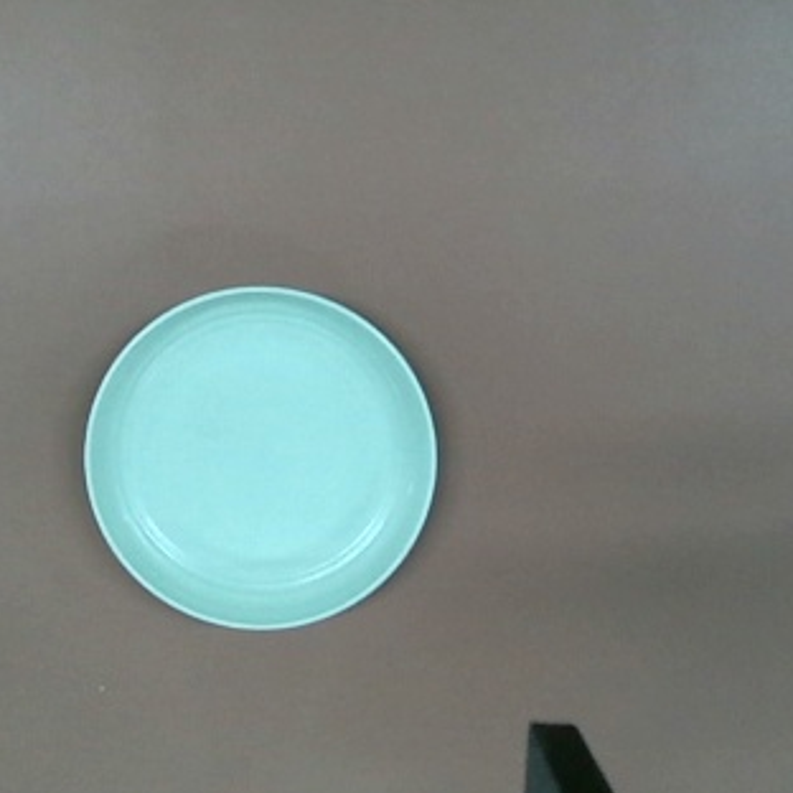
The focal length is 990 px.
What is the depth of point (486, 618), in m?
0.593
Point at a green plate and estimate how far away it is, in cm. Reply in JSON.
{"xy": [257, 456], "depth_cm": 57.4}
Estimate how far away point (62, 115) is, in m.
0.551
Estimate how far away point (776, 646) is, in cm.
59.4
